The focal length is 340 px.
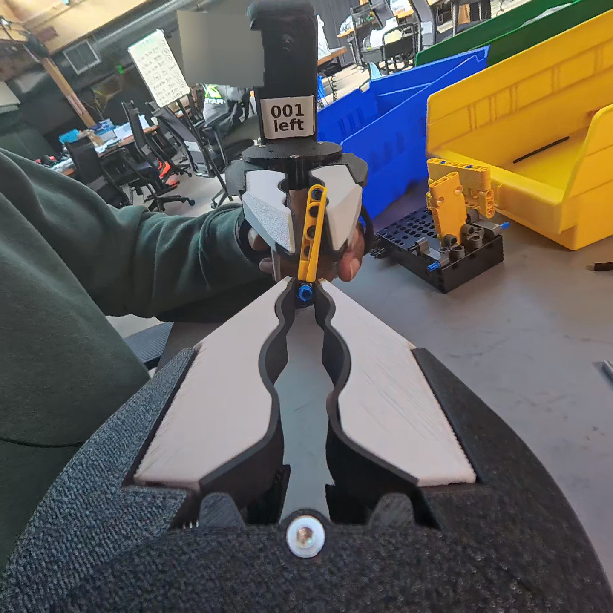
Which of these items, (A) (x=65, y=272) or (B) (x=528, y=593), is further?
(A) (x=65, y=272)

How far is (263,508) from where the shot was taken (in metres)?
0.193

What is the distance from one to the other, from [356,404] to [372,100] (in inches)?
25.97

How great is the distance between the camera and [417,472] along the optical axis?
0.064 meters

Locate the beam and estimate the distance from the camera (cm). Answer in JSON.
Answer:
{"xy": [310, 233], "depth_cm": 14.9}

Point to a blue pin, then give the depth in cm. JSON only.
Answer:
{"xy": [303, 293], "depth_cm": 14.0}

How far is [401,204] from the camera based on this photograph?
0.428 m

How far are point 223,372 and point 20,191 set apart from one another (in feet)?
1.099

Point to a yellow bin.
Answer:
[608,105]

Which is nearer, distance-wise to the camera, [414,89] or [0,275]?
[0,275]

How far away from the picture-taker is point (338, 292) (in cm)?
12.3

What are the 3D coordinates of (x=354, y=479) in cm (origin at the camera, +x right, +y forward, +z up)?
(1.0, 7.2, -3.7)

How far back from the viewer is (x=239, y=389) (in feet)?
0.268

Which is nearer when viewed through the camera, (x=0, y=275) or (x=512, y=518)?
(x=512, y=518)

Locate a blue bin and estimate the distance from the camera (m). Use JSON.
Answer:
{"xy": [387, 135], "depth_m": 0.387}

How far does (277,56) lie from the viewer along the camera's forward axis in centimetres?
22.4

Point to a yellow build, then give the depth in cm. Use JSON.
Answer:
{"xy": [449, 224], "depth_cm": 26.5}

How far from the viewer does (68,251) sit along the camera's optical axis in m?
0.339

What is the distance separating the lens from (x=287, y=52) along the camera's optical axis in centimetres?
22.3

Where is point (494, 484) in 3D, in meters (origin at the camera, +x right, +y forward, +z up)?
(0.034, 0.062, -0.033)

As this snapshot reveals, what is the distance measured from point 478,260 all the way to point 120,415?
26.9 cm

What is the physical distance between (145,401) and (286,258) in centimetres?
9.3
